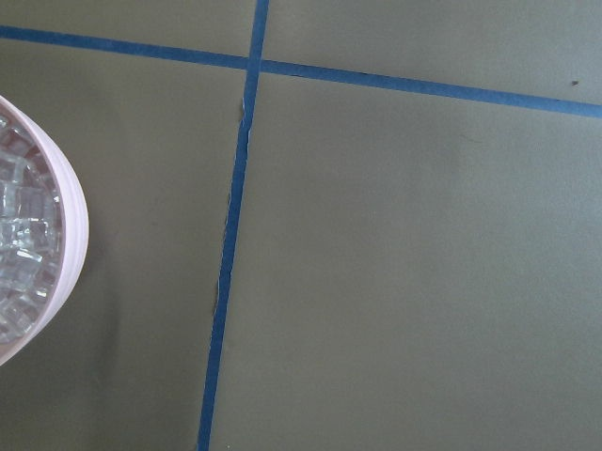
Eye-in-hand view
how far away is the surface at (340,407) from the camera in this shot
(Unit: centimetres)
That's 35.9 centimetres.
How far into the scene is the surface at (421,250), counting from the camera? (Unit: centimetres)
The camera is 35.7 centimetres from the surface at (421,250).
What distance separates the surface at (240,72) from the camera? (Unit: centimetres)
Close to 35.3 centimetres.
